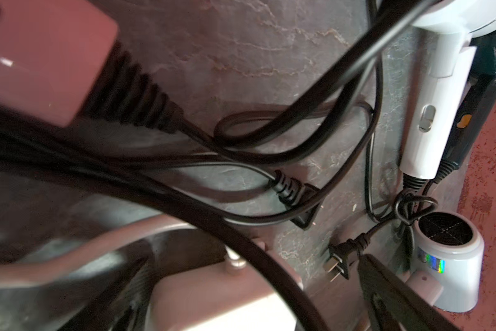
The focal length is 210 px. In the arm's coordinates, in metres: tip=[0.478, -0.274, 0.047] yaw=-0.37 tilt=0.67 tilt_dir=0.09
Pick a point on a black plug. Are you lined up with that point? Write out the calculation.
Black plug: at (294, 192)
Spot straight below the gripper: (224, 233)
Error right in the picture ≈ 0.040 m
Error up in the picture ≈ 0.019 m
Picture right, in the arm's axes = (cos(yaw), sin(yaw)) = (cos(-0.37), sin(-0.37)) = (0.932, -0.362)
Picture up, in the arm's axes = (-sin(yaw), cos(yaw)) = (0.362, 0.932)
Move = error right * picture right + error up * picture up = 0.040 * (0.932, -0.362) + 0.019 * (0.362, 0.932) = (0.044, 0.003) m
New position = tip + move = (0.478, -0.274) + (0.044, 0.003) = (0.522, -0.271) m
Distance to move = sqrt(0.044^2 + 0.003^2) = 0.044 m
Lined up (within 0.02 m)? 0.044 >= 0.02, so no
